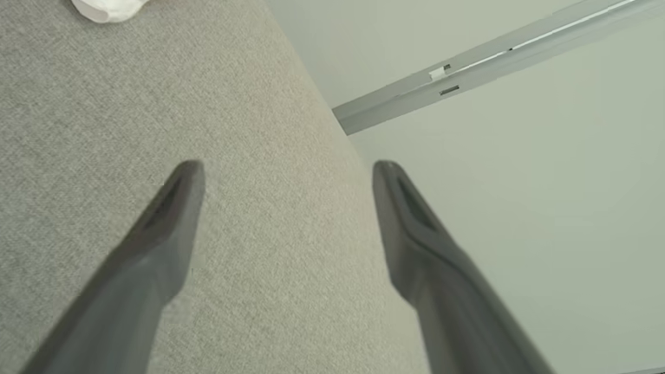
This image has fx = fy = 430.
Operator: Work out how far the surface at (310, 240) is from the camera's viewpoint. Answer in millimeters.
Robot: Seen from the camera, the surface at (310, 240) lies at a depth of 326 mm.
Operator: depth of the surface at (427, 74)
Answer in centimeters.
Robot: From the viewpoint of this photo, the surface at (427, 74) is 80.1 cm away.
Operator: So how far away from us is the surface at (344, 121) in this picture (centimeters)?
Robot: The distance from the camera to the surface at (344, 121) is 87.4 cm.
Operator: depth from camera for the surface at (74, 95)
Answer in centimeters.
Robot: The camera is separated from the surface at (74, 95) by 17.1 cm.
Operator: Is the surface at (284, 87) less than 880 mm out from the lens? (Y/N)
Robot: Y.
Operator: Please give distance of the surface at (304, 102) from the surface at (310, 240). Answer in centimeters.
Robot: The distance of the surface at (304, 102) from the surface at (310, 240) is about 15.1 cm.
